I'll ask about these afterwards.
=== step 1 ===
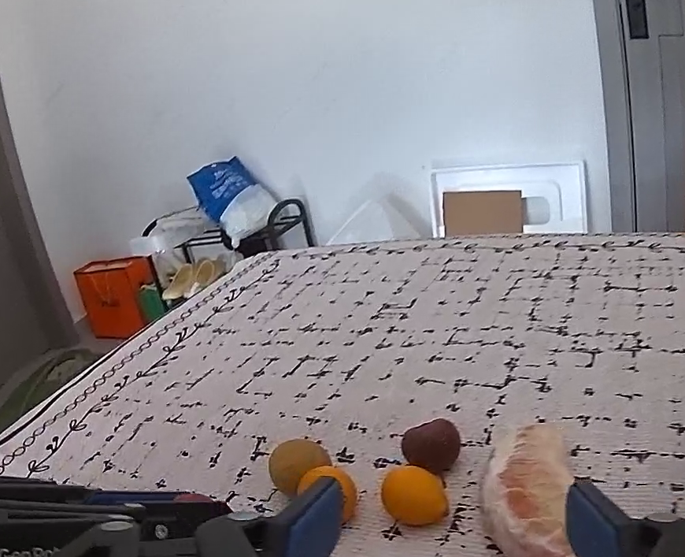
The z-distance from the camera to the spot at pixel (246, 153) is 2.07 m.
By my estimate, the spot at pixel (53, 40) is 2.27 m from the camera.
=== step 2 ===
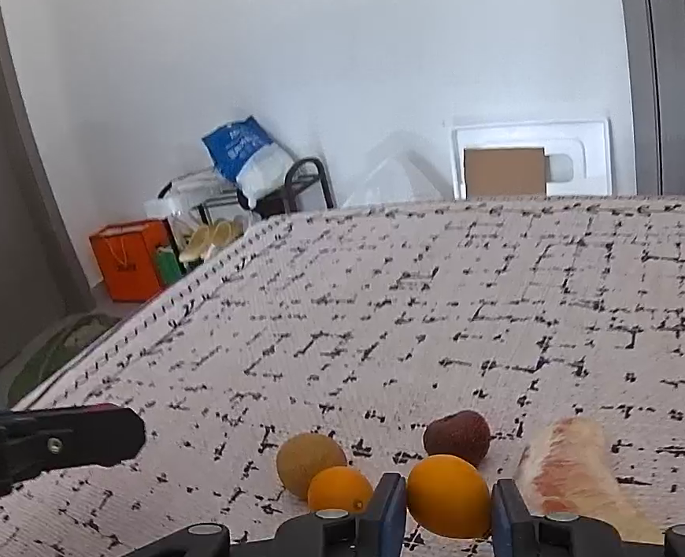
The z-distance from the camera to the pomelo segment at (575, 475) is 0.18 m.
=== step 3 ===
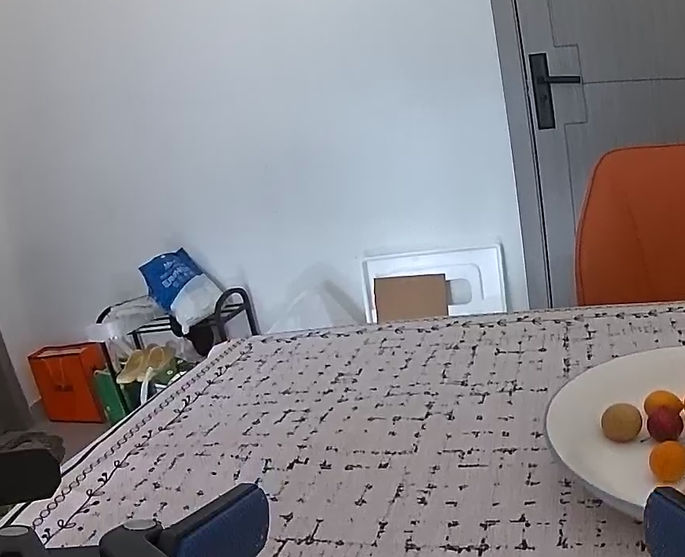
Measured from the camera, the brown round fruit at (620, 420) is 0.34 m away.
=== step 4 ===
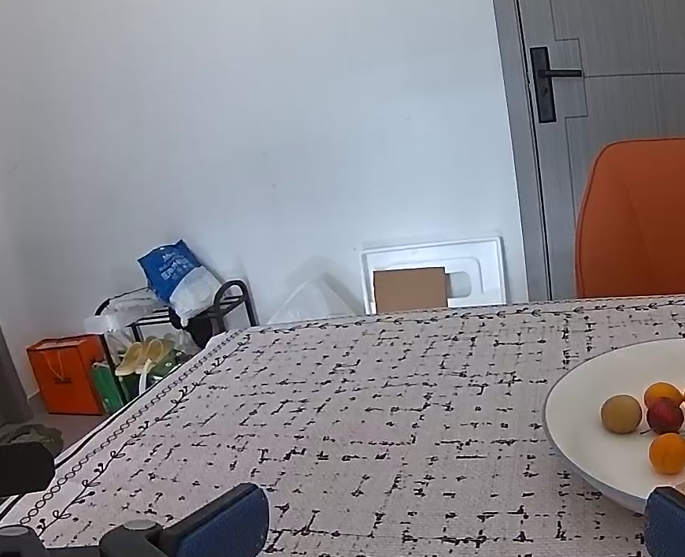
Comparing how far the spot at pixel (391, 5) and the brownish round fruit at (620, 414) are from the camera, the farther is the spot at pixel (391, 5).
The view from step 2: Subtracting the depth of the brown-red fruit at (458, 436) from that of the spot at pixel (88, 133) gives 2.24 m.
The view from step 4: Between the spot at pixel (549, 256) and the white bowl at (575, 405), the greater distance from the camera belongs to the spot at pixel (549, 256).
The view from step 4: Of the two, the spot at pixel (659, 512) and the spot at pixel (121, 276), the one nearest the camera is the spot at pixel (659, 512).
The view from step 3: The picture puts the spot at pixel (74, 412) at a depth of 2.49 m.
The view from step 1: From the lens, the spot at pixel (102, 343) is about 2.56 m away.
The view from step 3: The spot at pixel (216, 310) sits 2.07 m from the camera.
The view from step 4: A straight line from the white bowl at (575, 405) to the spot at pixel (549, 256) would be 1.50 m long.
